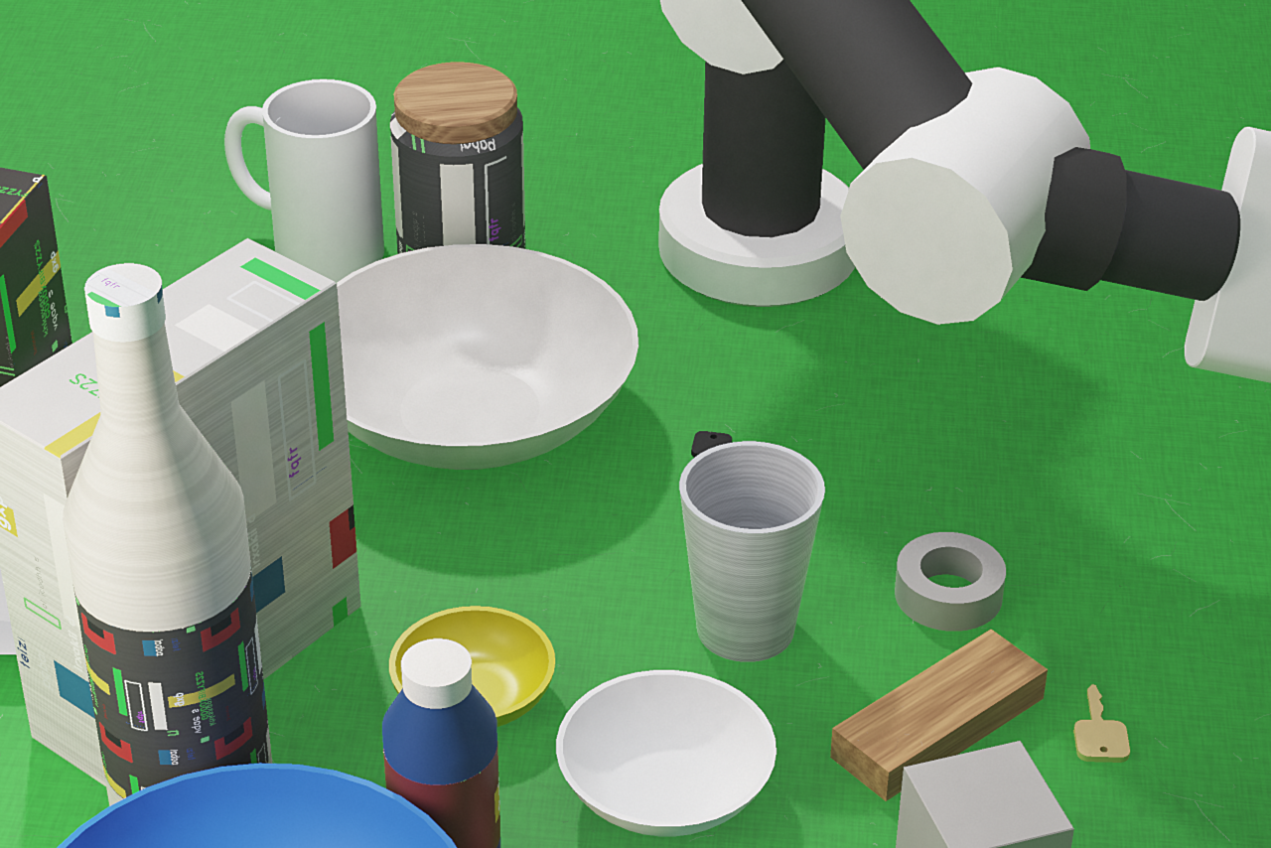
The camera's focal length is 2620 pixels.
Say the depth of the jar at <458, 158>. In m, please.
1.49 m
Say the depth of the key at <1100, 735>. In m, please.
1.26 m
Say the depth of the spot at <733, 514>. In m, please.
1.32 m
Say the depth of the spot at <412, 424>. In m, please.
1.45 m
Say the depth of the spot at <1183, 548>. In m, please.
1.38 m
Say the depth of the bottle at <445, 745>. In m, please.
1.13 m
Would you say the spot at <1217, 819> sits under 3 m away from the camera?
Yes
